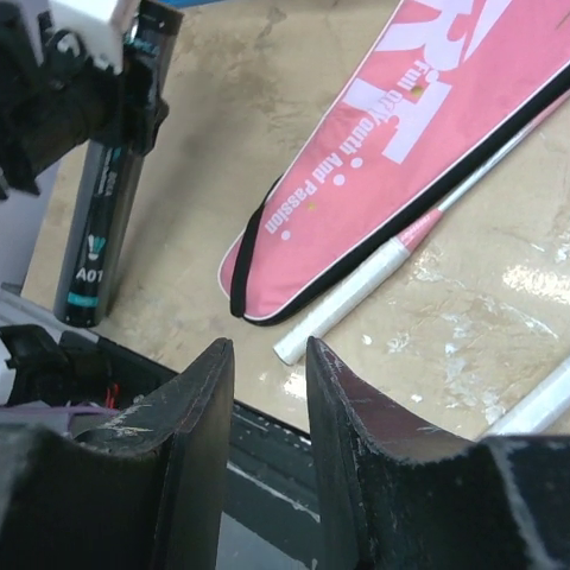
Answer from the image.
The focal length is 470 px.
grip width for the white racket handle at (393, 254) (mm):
27
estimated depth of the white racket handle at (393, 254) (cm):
43
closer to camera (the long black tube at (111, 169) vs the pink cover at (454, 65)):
pink cover
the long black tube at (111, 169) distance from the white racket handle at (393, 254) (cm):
31
